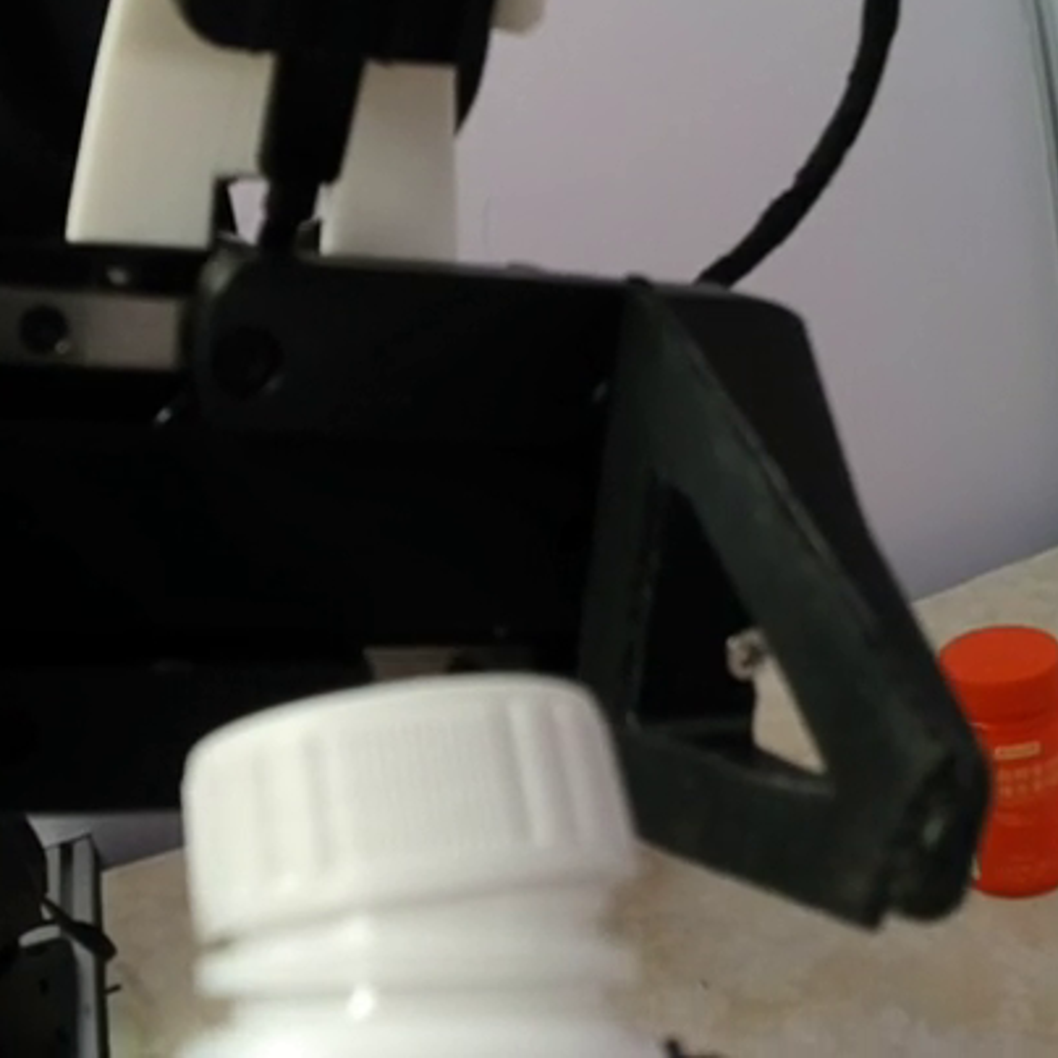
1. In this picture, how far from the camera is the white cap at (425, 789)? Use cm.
7.6 cm
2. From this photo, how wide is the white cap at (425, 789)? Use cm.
1.3 cm
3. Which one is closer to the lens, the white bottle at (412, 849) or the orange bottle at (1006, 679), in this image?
the white bottle
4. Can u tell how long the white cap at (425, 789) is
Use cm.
2.7 cm
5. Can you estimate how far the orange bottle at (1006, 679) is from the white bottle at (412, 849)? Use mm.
495 mm
